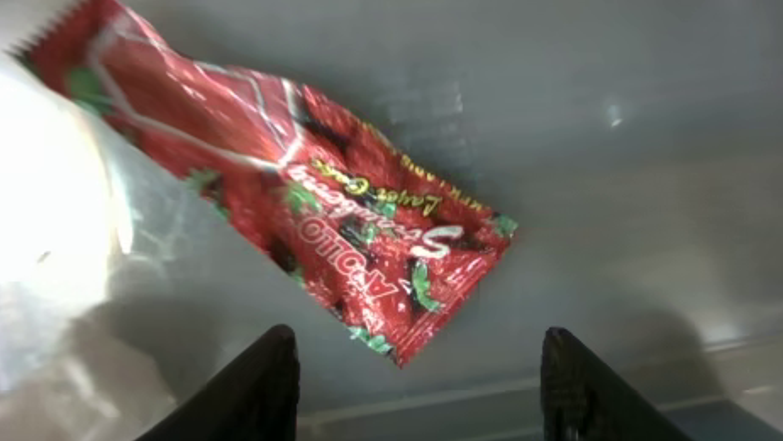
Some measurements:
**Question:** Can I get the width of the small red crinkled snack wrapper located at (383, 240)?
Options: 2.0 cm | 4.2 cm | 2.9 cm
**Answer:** 4.2 cm

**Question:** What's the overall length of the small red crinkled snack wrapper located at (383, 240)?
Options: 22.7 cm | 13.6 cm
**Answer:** 13.6 cm

